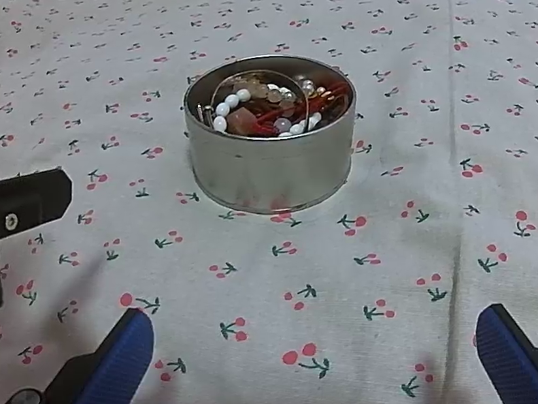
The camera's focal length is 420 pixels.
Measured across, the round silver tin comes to 3 in.
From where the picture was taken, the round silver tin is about 8 in away.
